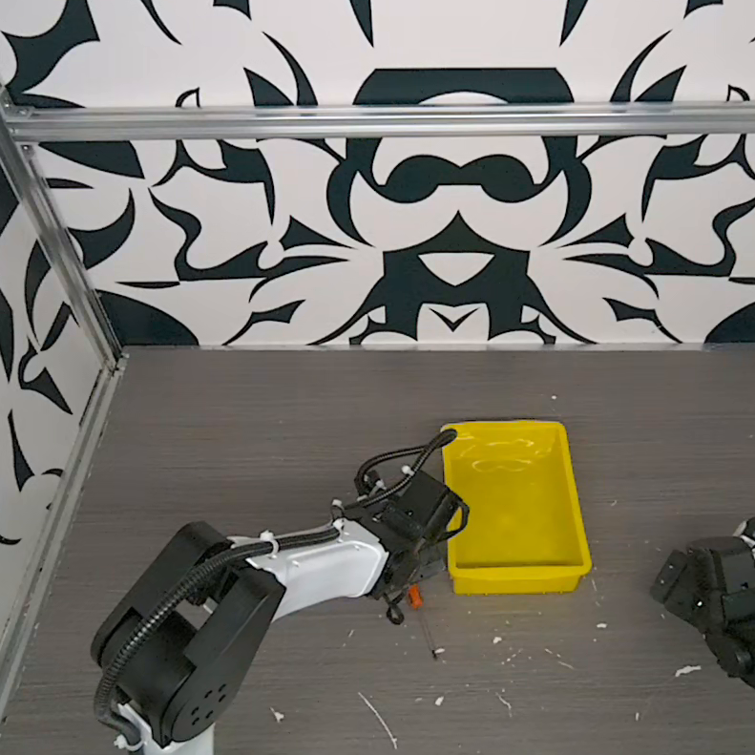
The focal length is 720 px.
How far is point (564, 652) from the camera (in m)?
0.91
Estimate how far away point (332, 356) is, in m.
1.27
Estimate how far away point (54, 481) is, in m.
1.13
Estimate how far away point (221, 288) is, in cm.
118.8
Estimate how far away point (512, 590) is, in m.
0.94
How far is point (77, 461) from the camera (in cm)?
115.4
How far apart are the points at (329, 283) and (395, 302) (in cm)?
11.3
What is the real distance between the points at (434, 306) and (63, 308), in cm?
59.7
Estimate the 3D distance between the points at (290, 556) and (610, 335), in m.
0.86
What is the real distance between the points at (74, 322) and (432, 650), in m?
0.79
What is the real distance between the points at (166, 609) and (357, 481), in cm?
44.2
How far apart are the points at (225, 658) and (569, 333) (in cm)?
91.7
